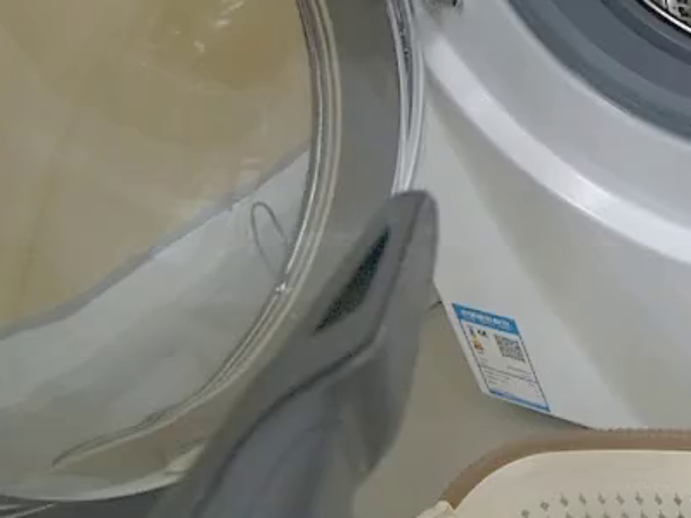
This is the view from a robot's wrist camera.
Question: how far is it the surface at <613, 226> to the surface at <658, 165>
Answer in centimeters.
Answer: 5.5

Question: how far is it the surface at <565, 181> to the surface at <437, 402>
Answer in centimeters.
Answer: 36.2

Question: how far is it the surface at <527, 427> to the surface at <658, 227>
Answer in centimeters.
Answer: 31.5

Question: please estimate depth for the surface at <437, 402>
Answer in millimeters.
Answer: 852

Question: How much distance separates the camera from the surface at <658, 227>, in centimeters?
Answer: 51.6

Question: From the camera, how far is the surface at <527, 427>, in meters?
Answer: 0.778

